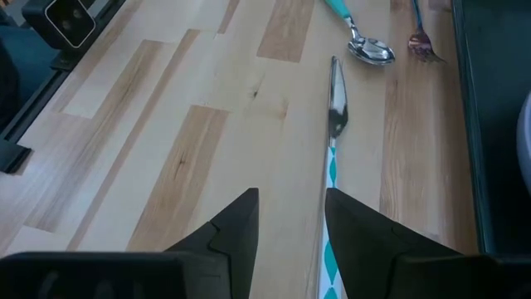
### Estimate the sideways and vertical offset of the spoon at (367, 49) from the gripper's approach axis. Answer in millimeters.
Right: 89 millimeters, up: 57 millimeters

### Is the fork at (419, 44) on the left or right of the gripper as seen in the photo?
Right

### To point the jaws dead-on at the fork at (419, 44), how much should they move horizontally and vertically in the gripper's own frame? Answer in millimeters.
Right: 151 millimeters, up: 62 millimeters

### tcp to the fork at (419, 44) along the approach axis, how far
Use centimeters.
20.8 centimeters

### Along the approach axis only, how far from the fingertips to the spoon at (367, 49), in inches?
7.4 inches

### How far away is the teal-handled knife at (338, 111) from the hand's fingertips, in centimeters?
15.4 centimeters

